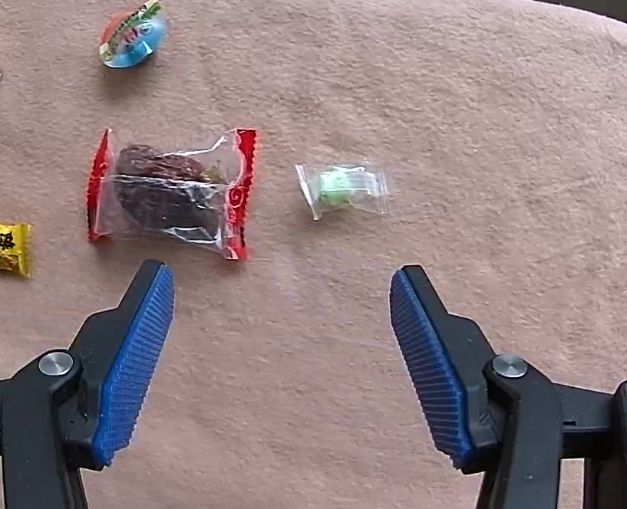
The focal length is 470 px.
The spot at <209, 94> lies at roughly 0.22 m from the camera.
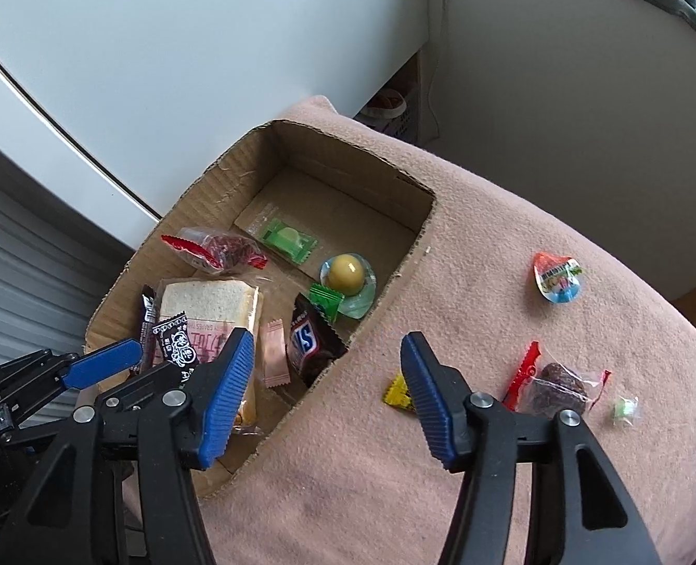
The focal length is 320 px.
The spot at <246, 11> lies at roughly 0.21 m from the camera.
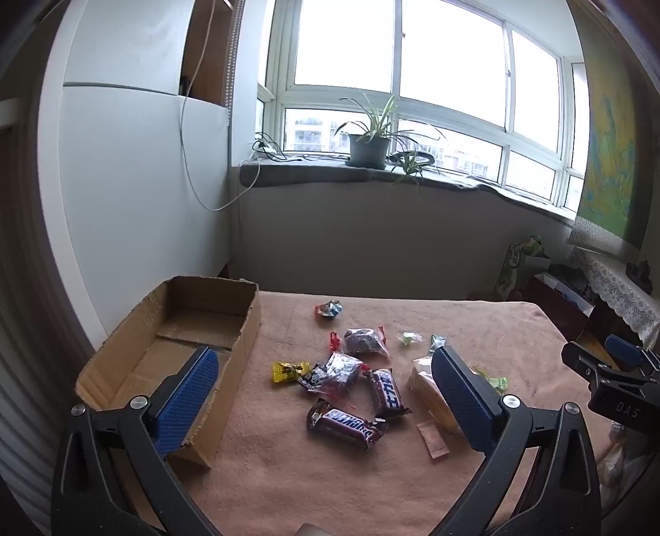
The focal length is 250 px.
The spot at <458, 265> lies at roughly 0.91 m from the camera.
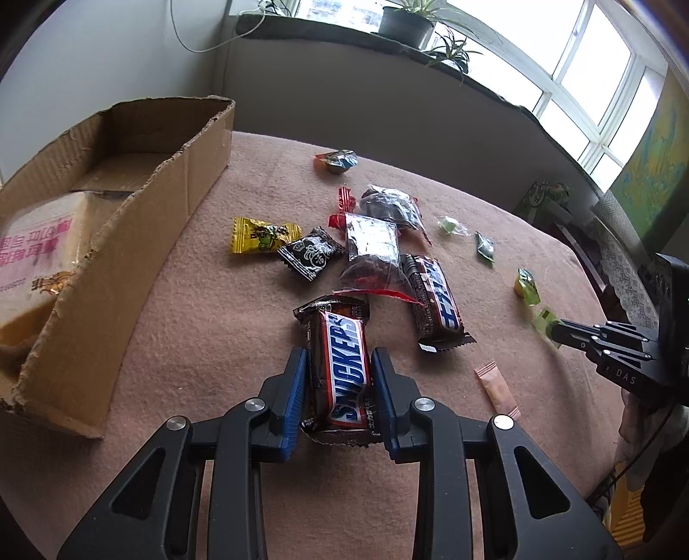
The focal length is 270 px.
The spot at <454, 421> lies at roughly 0.07 m from the camera.
